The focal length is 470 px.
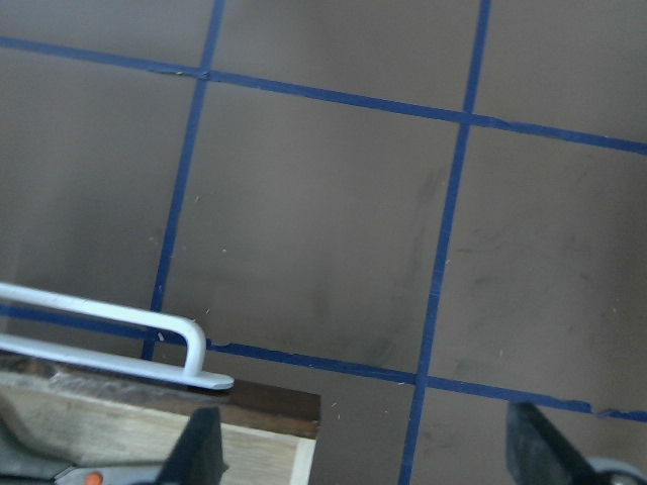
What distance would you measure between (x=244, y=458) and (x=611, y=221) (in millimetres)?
369

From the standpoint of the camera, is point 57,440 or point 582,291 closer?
point 57,440

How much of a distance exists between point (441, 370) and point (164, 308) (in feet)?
0.832

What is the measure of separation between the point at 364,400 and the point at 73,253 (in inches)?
11.54

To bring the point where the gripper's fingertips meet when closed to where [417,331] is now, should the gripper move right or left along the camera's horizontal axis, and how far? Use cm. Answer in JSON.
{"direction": "right", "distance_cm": 7.0}

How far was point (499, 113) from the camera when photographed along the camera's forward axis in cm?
42.6

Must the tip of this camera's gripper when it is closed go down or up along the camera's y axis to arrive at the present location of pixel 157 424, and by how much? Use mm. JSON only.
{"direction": "down", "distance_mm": 58}

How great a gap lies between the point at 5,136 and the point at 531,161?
0.478 metres

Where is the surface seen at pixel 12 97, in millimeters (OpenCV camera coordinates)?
(-285, -134, 427)

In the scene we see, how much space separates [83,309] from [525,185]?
0.367m

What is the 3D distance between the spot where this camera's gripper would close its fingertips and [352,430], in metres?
0.278

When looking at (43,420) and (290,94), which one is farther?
(290,94)

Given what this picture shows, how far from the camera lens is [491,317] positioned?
0.420 meters

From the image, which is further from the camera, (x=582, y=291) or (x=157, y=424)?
(x=582, y=291)

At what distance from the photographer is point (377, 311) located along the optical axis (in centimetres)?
42.0

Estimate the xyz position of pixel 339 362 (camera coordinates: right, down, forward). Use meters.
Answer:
(0.013, 0.105, 0.419)

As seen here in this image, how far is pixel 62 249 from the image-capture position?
0.423m

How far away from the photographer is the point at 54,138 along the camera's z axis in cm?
42.6

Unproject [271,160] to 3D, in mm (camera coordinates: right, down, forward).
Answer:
(-48, -76, 425)

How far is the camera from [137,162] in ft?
1.393

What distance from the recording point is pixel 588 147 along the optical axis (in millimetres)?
425

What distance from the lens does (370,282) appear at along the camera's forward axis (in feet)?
1.382

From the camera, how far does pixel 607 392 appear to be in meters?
0.417

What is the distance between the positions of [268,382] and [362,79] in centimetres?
28.6

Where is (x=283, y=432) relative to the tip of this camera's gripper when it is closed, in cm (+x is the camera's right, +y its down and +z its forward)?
(-3.3, 3.7, 7.5)
